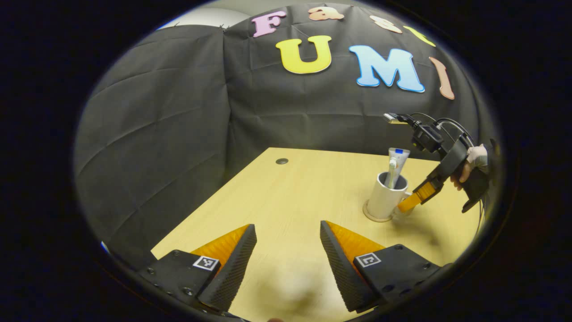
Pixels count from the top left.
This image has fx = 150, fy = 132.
What's the depth of the desk at <290, 192> in this frame in cm?
Answer:
45
Which of pixel <274, 107> and the coaster at <372, 218> is the camera farther from?
Answer:
pixel <274, 107>
Estimate how far from the lens pixel <239, 236> is. [cm]
Answer:
11
Is the gap between the camera and pixel <262, 158> smaller than 100 cm?
Answer:
Yes
Tell me the distance from the camera to pixel <208, 224>. [cm]
Answer:
34
Give the depth of pixel <259, 148> relative to the camera. [cm]
Answer:
96
What depth would a depth sensor at the camera report for pixel <192, 184> in cm?
Answer:
80
